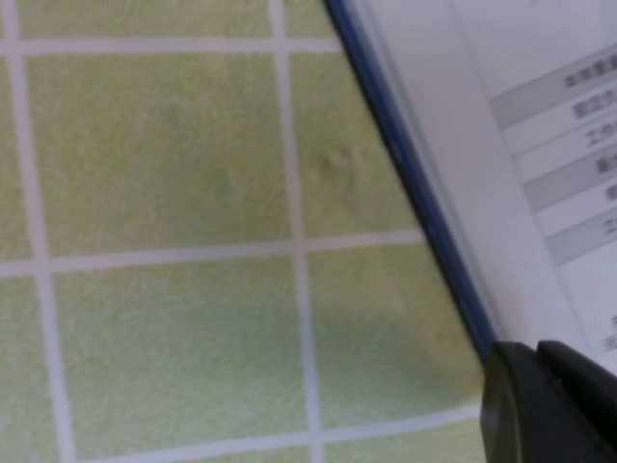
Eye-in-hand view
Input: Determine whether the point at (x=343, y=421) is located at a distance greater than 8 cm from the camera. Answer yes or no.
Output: yes
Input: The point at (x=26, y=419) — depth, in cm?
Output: 11.4 cm
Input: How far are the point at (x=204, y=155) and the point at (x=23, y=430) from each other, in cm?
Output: 6.5 cm
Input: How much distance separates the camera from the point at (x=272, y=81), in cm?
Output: 12.1 cm
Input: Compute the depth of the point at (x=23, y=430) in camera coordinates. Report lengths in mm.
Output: 114 mm
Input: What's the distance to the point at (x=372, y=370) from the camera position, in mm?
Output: 128 mm
